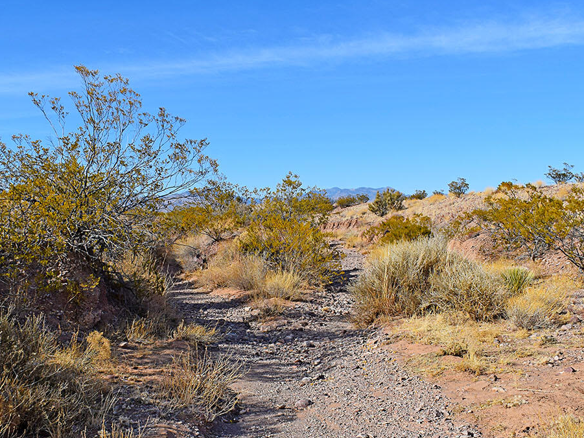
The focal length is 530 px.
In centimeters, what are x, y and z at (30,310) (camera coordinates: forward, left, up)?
(688, 354, -123)

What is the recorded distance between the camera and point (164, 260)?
609 inches

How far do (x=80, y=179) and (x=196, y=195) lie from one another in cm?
194

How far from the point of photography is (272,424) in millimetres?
5355

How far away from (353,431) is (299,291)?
20.4ft

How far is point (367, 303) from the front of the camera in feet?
31.0

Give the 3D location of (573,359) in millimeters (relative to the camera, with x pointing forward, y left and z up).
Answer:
(6396, -3295, -1664)

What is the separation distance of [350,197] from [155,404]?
3904cm

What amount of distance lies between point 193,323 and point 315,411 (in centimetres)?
372

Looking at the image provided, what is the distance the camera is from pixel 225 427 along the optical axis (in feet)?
17.1

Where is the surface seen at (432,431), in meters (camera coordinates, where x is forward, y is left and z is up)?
(5.09, -1.34, -2.03)

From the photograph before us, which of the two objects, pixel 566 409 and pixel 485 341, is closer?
pixel 566 409

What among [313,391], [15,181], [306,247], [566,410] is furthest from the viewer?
[306,247]

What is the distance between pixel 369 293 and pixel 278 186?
212 inches

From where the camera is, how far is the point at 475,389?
5949 millimetres

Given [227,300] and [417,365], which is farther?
[227,300]

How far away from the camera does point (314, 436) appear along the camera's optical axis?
507 centimetres

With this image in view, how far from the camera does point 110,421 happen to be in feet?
15.4

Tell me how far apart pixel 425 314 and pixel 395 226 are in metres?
8.78

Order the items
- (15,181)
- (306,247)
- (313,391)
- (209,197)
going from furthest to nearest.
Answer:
(306,247), (209,197), (15,181), (313,391)

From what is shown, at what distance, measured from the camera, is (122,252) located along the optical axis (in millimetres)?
7969

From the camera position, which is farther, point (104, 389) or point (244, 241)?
point (244, 241)

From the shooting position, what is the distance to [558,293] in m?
8.91
